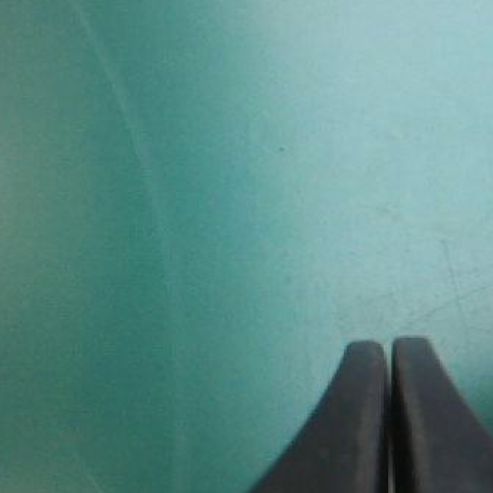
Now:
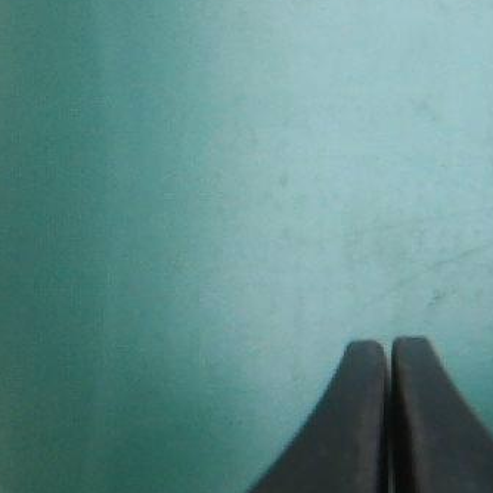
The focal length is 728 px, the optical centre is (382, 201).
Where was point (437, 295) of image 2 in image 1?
hidden
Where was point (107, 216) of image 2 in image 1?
[168, 323]
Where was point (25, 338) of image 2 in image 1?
[122, 413]
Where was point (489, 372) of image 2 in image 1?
hidden
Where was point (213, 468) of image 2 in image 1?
hidden
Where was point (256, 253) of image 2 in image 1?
[273, 334]
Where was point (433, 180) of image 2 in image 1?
[398, 263]
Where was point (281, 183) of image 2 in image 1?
[286, 282]
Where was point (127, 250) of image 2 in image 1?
[184, 344]
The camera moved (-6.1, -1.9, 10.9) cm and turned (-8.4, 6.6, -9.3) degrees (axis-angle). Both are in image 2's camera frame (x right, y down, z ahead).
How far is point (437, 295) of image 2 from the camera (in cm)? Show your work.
In image 1: hidden, so can't triangulate
Estimated depth ≈ 29.8 cm
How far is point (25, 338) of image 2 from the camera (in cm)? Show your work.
In image 1: (122, 413)
Lens distortion: small
Without the rotation = (122, 413) rotated by (8.4, -6.6, 9.3) degrees = (8, 257)
Parallax in y = 257 - 338 = -81 px
Pixels from centre = 257 - 201 = 56 px
Depth = (focal length * move down - pixels from centre * move ahead) / parallax = (728 * (-1.9) - 56 * 10.9) / (-81) = (-1383.2 - 610.4) / (-81) = -1993.6 / (-81) = 24.6 cm
